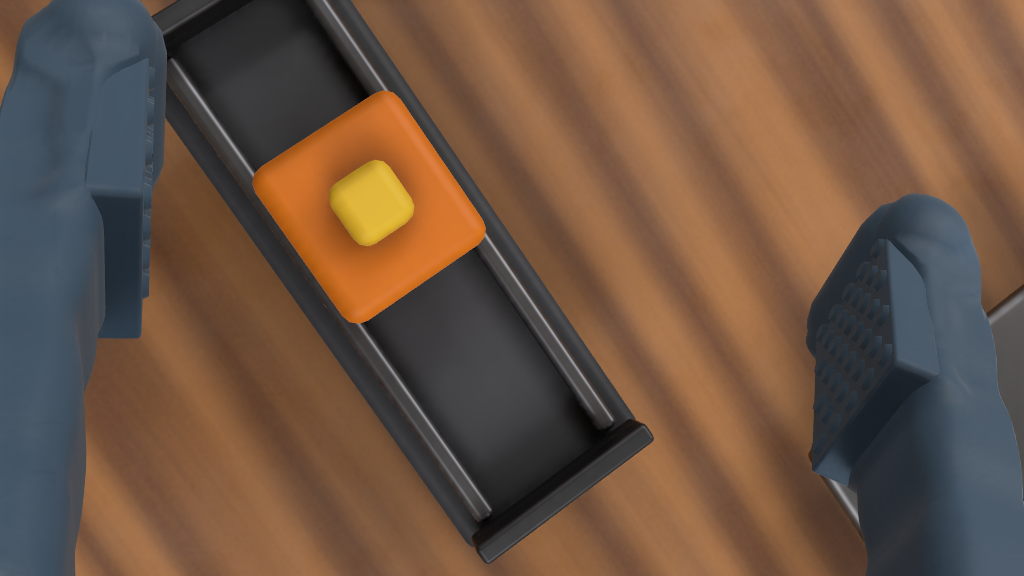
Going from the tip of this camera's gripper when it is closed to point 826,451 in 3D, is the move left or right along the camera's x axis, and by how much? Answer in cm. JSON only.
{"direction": "right", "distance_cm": 3.9}

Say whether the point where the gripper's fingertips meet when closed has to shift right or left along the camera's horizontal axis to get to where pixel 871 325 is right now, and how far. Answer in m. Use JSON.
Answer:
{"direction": "right", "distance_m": 0.046}

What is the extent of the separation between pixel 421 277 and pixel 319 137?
5.5cm

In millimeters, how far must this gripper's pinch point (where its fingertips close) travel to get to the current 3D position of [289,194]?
167

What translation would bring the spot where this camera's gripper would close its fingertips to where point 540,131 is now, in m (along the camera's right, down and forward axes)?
(0.011, -0.051, 0.252)

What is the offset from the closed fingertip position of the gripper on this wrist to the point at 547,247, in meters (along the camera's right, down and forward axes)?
(0.014, -0.001, 0.252)

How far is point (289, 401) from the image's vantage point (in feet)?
1.209

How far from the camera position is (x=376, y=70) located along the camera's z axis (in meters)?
0.325

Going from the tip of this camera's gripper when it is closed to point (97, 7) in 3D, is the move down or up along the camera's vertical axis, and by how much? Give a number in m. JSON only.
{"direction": "up", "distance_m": 0.017}

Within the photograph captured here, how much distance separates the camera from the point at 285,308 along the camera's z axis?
1.210ft

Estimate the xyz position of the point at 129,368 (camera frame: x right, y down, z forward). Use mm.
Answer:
(-152, 32, 359)

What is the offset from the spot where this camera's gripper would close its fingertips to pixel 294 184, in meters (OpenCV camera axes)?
(-0.070, -0.016, 0.150)

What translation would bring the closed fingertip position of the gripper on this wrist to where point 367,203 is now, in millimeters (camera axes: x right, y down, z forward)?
(-46, -9, 142)

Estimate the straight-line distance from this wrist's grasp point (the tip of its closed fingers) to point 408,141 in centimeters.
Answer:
16.3

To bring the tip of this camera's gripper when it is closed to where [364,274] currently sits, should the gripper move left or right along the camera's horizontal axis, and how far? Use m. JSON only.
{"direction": "left", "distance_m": 0.048}

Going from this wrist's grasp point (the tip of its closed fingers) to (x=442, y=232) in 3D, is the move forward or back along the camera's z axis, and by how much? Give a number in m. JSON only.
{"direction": "forward", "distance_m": 0.158}

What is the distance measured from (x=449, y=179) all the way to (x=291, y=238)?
54 millimetres

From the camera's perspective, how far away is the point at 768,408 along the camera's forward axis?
402mm

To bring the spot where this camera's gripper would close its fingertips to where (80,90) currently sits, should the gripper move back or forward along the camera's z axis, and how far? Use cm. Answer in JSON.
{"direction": "back", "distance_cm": 3.2}

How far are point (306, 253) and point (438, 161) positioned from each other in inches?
2.04
